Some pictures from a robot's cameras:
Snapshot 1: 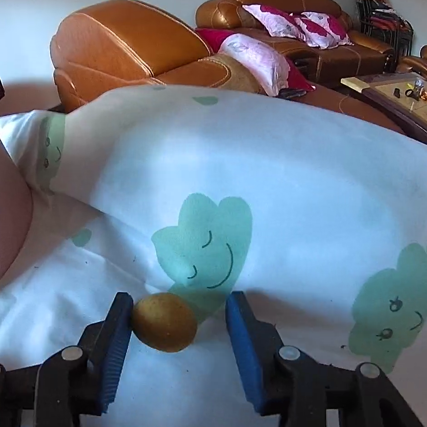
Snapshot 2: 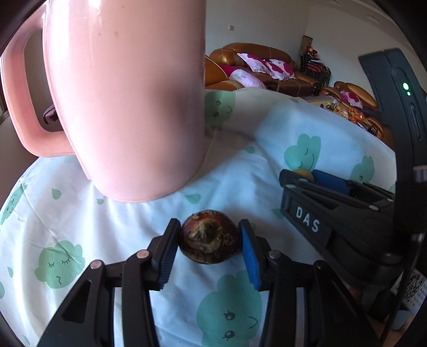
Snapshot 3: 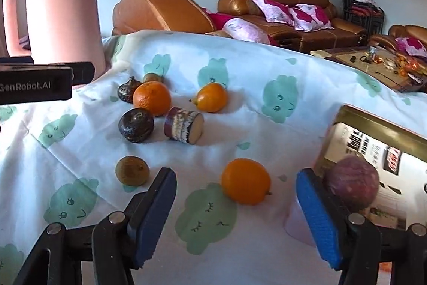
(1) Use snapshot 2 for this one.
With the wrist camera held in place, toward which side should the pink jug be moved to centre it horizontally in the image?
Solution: right
